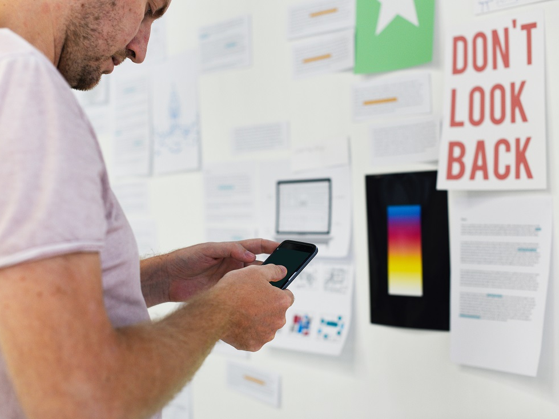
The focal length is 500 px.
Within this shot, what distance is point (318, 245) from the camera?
3.45 ft

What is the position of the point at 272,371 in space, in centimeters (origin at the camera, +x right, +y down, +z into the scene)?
(-2, 36, 112)

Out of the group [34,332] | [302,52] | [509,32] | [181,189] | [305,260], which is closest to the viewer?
[34,332]

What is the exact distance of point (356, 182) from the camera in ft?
3.30

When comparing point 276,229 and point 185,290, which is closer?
point 185,290

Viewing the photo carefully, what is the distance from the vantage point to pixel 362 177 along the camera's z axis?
998 millimetres

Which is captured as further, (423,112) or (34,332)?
(423,112)

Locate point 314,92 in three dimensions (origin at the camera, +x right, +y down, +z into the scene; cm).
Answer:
(7, -25, 105)

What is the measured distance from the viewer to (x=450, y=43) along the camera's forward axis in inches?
34.7

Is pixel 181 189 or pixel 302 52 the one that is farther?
pixel 181 189

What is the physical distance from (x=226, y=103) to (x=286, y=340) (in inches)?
22.3

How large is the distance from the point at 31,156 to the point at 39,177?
0.02m

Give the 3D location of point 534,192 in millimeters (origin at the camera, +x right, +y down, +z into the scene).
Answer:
(423, -28, 828)

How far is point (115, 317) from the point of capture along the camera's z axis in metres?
0.50

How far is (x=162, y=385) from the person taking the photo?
41 cm

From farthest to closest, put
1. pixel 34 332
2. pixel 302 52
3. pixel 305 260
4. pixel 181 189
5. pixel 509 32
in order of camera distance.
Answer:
pixel 181 189 > pixel 302 52 > pixel 509 32 > pixel 305 260 > pixel 34 332

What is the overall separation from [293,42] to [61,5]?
0.61 m

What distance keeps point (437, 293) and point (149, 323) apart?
618mm

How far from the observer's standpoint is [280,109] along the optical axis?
3.61 ft

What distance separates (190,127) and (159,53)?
0.23 meters

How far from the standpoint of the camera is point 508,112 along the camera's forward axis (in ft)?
2.74

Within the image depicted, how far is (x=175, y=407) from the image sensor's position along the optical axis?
1.28 m

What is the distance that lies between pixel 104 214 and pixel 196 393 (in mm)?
926
